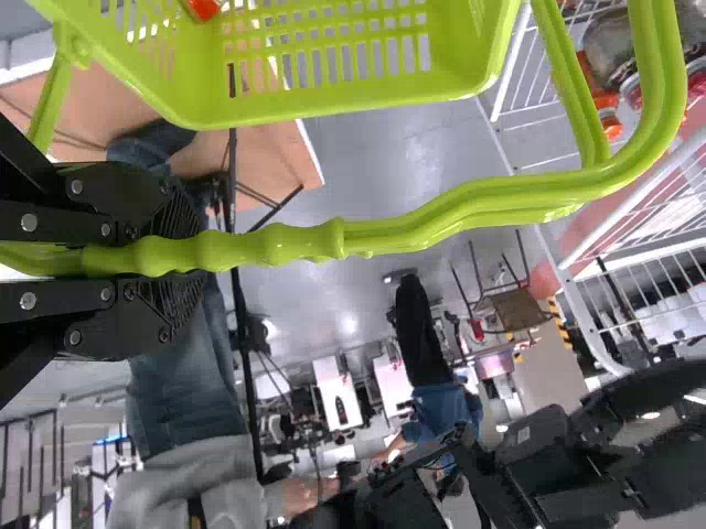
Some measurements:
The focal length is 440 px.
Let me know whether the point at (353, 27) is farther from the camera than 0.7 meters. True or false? False
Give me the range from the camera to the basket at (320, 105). 0.358 meters
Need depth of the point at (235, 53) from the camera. 0.380 meters
